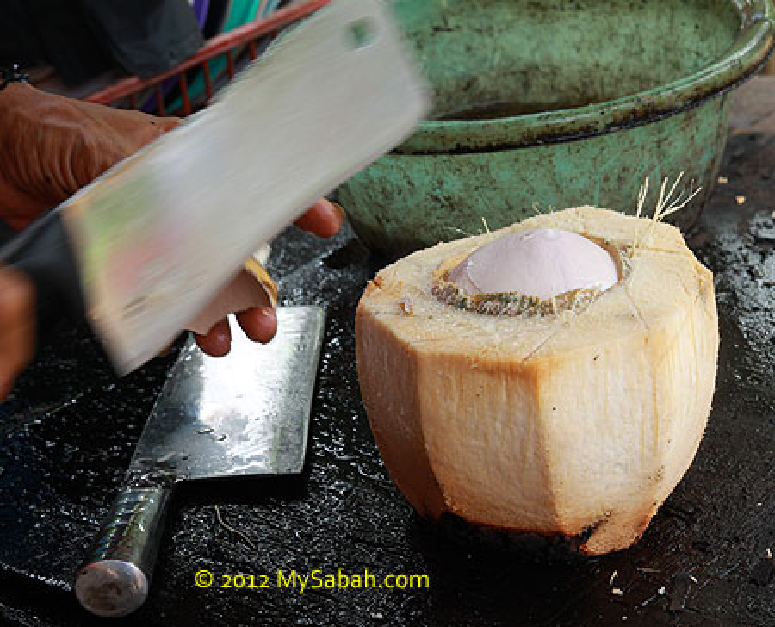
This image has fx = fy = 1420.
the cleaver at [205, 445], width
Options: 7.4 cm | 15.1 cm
7.4 cm
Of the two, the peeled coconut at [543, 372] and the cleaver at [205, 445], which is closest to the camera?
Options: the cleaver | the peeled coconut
the peeled coconut
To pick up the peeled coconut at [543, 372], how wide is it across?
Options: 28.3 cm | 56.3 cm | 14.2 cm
14.2 cm
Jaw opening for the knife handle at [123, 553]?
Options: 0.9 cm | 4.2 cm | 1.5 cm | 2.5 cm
2.5 cm
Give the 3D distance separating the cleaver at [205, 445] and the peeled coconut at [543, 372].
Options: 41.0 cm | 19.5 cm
19.5 cm
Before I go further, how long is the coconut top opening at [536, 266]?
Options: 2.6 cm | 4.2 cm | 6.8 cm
6.8 cm
